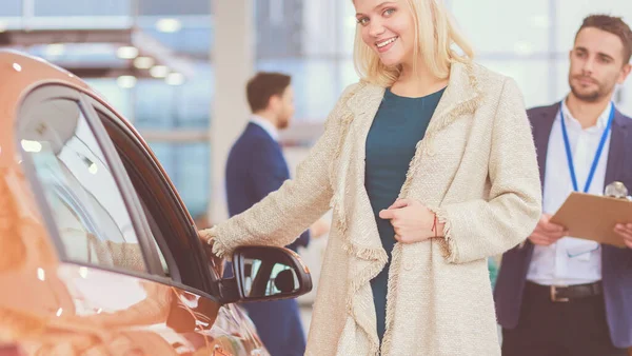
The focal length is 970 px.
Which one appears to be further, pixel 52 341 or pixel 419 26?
pixel 419 26

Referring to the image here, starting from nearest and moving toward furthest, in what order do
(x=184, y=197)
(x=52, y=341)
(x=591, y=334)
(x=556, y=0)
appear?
1. (x=52, y=341)
2. (x=591, y=334)
3. (x=556, y=0)
4. (x=184, y=197)

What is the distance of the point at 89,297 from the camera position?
119 centimetres

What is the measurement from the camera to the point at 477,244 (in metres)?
1.95

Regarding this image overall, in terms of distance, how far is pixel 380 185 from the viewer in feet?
6.79

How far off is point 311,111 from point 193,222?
10.8m

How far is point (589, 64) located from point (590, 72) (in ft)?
0.09

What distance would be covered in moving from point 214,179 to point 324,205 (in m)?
10.7

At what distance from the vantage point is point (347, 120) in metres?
2.16

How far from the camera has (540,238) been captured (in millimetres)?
3064

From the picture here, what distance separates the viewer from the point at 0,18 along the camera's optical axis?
1431cm

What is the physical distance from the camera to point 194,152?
46.7 feet

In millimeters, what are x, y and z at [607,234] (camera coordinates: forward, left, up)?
(2961, -892, -173)

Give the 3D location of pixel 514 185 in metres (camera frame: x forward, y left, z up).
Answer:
(1.95, -0.40, -0.02)

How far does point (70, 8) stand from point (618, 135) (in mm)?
12420

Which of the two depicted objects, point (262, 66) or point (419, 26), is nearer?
point (419, 26)

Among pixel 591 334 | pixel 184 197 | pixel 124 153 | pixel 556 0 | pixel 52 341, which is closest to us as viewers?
pixel 52 341

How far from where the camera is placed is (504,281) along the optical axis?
3.22m

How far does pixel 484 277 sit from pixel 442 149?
28 centimetres

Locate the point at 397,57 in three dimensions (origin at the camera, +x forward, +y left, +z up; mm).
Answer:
(2098, -177, 262)

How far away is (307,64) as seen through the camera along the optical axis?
1279cm

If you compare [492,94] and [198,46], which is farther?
[198,46]

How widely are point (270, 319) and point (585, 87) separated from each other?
6.85ft
